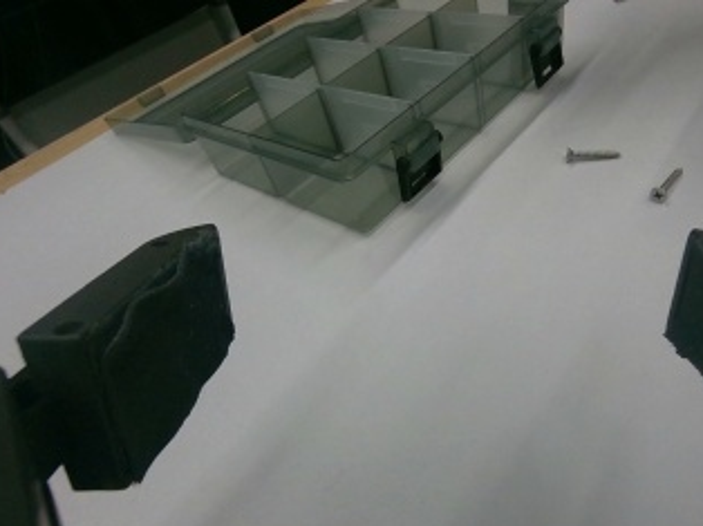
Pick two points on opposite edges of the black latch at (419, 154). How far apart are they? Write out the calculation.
True span ≈ 2.8 cm
Opposite edges: (414, 127), (425, 185)
Span in pixels = √((425 − 414)² + (185 − 127)²) = 59 px
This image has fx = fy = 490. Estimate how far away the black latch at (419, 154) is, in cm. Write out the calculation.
Distance = focal length × true span / span in pixels = 490 × 2.8 / 59 = 23.3 cm
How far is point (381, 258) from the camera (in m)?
0.211
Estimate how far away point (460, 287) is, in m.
0.190
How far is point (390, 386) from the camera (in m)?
0.165
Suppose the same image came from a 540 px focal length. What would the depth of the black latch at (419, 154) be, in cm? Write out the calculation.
Distance = focal length × true span / span in pixels = 540 × 2.8 / 59 = 25.6 cm
